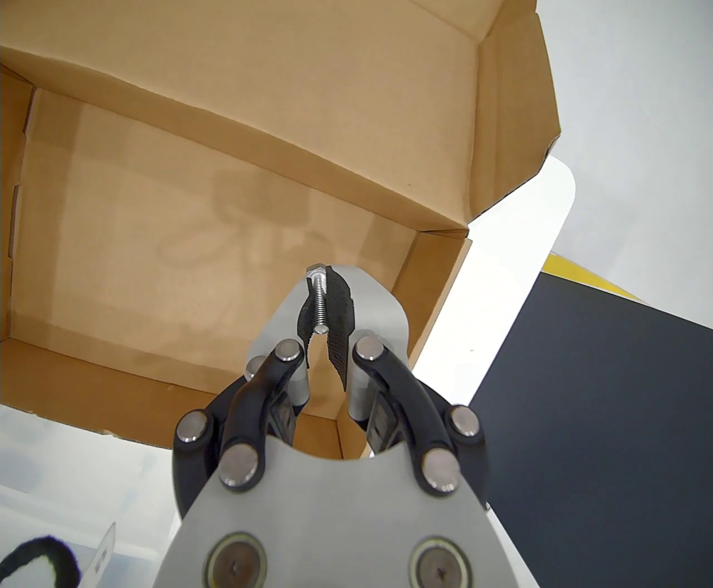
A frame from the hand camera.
Along the camera's viewing axis, point x=115, y=279 is 21.0cm out.
Out of point x=560, y=248 and point x=400, y=132, closest to the camera is point x=400, y=132.
The straight-line distance between point x=480, y=287 and point x=41, y=387 is 36.3cm.
The straight-line distance between point x=400, y=132 and point x=115, y=279 is 23.9cm.
